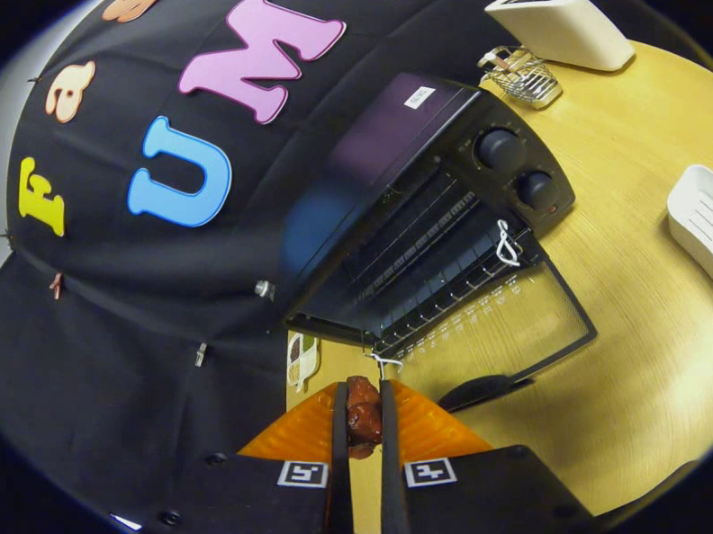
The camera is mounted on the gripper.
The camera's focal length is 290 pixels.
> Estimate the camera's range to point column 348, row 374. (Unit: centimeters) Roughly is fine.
48 cm from the camera.
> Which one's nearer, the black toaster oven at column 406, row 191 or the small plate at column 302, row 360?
That's the black toaster oven.
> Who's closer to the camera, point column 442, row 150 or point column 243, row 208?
Point column 442, row 150 is nearer.
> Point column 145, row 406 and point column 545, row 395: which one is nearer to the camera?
Point column 545, row 395, by the look of it.
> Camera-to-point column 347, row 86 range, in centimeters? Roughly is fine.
The depth is 56 cm.
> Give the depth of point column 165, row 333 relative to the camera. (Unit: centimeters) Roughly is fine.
About 89 cm.
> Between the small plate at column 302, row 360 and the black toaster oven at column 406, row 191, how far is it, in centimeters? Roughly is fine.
They're about 53 cm apart.
